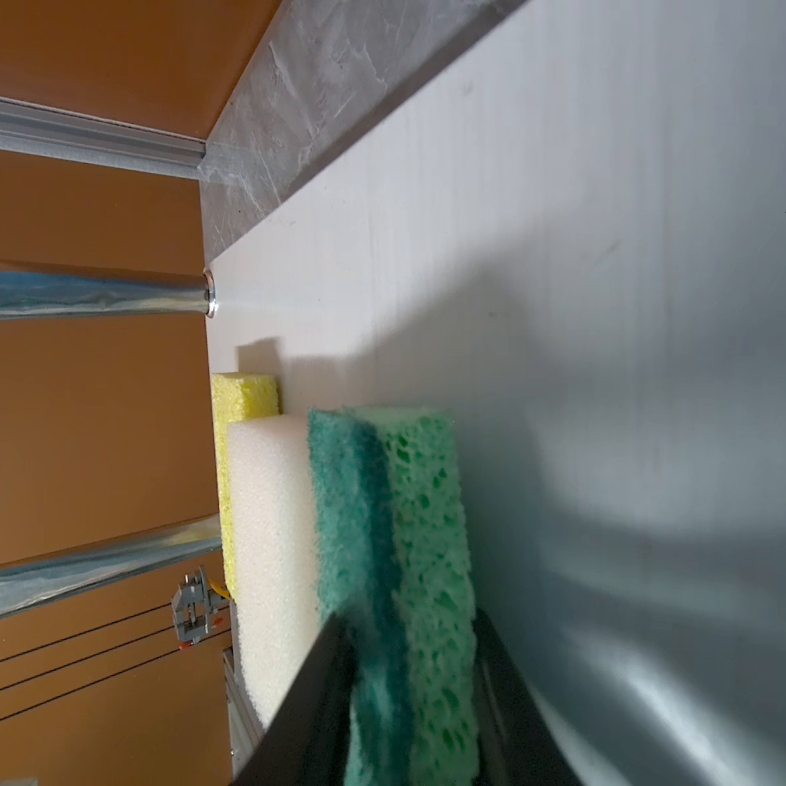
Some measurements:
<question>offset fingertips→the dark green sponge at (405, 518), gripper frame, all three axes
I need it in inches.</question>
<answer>Left 0.0 inches / up 1.3 inches / back 0.1 inches.</answer>
